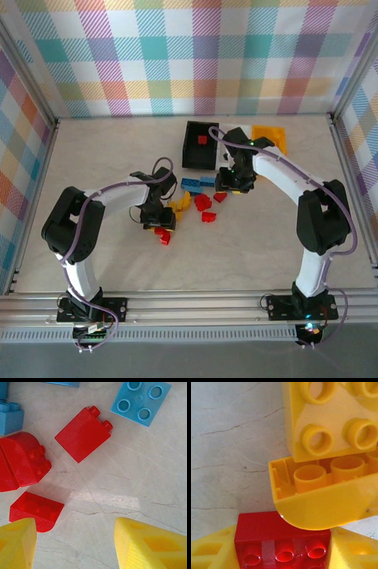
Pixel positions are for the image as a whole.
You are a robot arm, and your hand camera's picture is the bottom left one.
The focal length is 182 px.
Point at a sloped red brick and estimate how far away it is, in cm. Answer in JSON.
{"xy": [28, 458], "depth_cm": 15.6}
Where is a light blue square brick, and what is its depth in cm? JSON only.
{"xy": [140, 397], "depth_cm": 12.8}
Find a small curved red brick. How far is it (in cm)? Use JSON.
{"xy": [37, 510], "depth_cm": 17.9}
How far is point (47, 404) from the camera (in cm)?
16.7
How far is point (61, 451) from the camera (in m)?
0.179
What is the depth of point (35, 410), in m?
0.172
